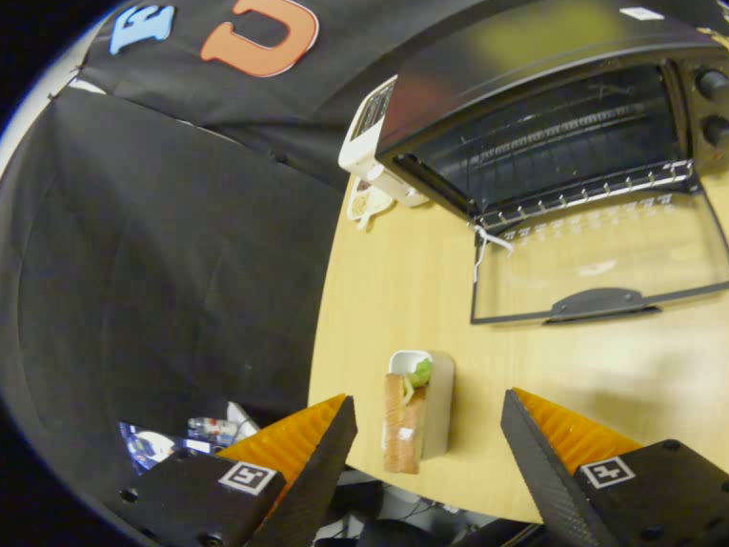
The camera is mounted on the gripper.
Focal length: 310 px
Which lies at the greater depth: the sandwich @ column 413, row 414 or the white appliance @ column 368, row 144? -> The white appliance is farther.
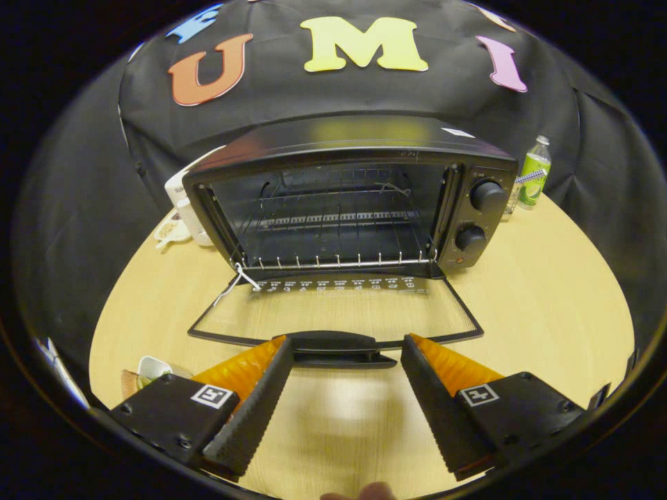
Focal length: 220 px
Which lies at the greater depth: point column 402, row 400 or point column 388, row 311? -> Point column 388, row 311 is farther.
